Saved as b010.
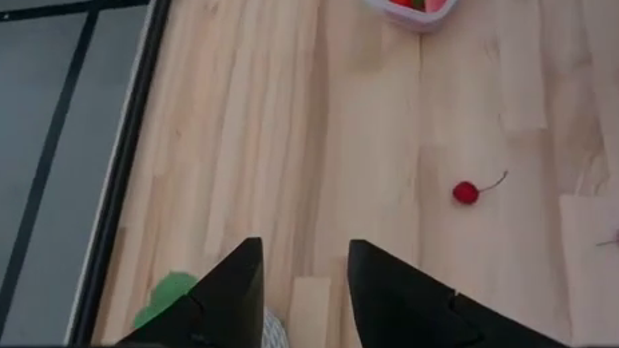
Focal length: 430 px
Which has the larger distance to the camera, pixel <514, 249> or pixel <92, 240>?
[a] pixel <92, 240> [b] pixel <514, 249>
[a] pixel <92, 240>
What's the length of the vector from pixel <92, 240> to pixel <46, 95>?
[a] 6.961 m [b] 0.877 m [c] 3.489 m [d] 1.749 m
[d] 1.749 m
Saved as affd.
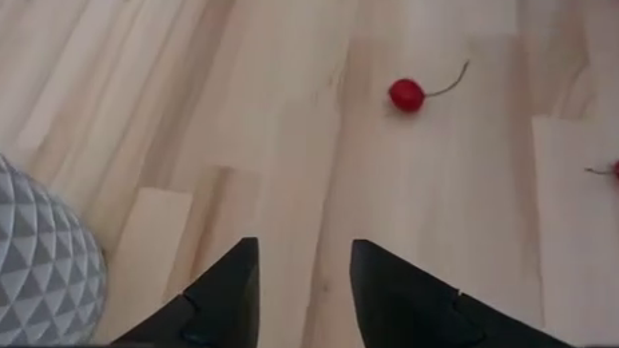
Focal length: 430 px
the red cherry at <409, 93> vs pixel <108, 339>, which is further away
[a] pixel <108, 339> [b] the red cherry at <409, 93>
[b] the red cherry at <409, 93>
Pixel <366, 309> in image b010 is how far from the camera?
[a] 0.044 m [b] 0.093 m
[b] 0.093 m
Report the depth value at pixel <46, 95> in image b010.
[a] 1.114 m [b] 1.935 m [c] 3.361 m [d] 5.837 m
[b] 1.935 m
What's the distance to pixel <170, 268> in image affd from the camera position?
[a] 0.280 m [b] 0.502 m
[a] 0.280 m
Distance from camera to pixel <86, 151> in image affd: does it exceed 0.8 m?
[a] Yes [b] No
[b] No
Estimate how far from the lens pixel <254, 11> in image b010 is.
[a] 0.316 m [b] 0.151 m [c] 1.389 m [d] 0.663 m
[d] 0.663 m
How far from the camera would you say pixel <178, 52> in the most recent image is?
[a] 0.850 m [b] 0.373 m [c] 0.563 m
[b] 0.373 m
